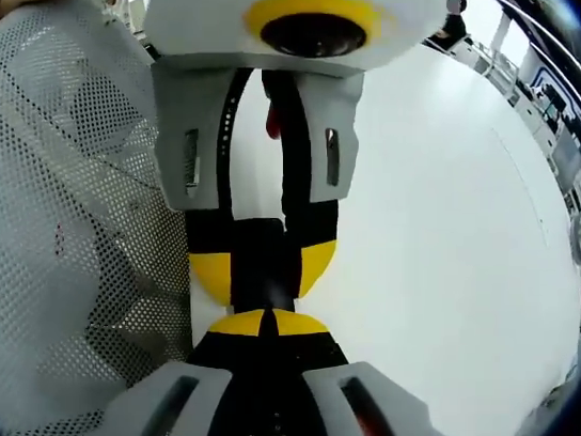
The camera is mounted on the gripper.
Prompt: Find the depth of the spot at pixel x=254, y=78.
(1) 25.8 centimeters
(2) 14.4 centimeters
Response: (1) 25.8 centimeters

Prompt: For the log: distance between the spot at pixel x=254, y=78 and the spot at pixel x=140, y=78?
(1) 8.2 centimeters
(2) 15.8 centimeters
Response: (2) 15.8 centimeters

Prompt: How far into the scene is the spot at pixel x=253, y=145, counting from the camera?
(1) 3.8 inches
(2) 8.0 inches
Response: (2) 8.0 inches

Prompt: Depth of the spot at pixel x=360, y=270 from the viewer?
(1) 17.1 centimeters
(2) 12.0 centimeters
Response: (1) 17.1 centimeters

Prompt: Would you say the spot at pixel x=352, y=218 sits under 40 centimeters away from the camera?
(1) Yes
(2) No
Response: (1) Yes

